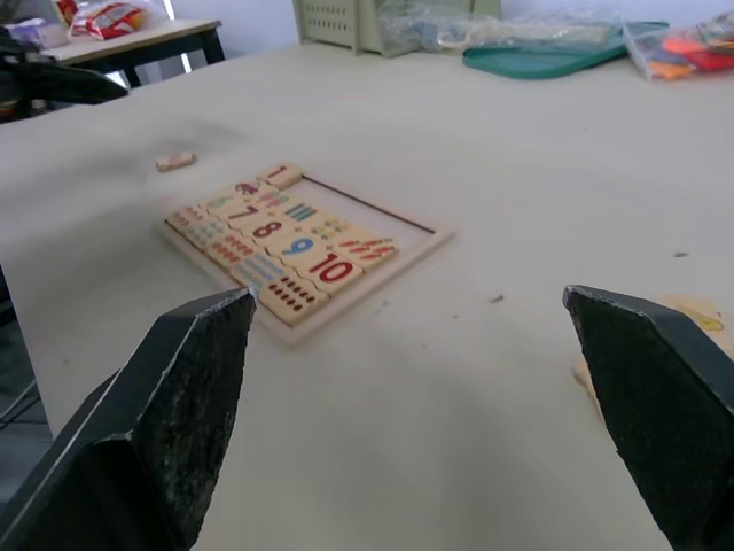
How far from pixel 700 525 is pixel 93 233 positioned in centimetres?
40.5

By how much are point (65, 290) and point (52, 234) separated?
0.101 meters

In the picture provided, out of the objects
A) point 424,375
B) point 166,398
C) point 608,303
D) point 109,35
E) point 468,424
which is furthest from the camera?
point 109,35

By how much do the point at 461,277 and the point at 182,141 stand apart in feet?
1.292

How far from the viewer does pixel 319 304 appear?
9.75 inches

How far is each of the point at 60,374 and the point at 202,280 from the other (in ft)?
0.300

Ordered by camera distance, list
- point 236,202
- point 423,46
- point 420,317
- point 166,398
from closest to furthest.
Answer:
point 166,398 < point 420,317 < point 236,202 < point 423,46

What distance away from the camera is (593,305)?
9.0cm

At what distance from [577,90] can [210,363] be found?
1.668 feet

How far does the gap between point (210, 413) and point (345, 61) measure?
72.3 centimetres

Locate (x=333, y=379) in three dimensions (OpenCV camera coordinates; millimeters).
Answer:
(-16, 49, 209)

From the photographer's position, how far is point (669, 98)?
417mm

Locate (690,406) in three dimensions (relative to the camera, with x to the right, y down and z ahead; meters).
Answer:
(0.045, 0.018, 0.062)

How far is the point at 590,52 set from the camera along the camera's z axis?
20.80 inches

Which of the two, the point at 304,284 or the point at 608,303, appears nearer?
the point at 608,303

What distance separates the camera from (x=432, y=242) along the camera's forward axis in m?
0.283

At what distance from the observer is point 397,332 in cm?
22.8

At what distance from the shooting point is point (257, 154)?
1.453 ft

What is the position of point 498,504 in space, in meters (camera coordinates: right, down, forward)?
(0.045, 0.080, 0.154)

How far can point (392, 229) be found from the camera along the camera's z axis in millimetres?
302

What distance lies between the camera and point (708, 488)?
0.193 feet

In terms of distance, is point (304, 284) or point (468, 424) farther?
point (304, 284)

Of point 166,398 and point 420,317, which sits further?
point 420,317
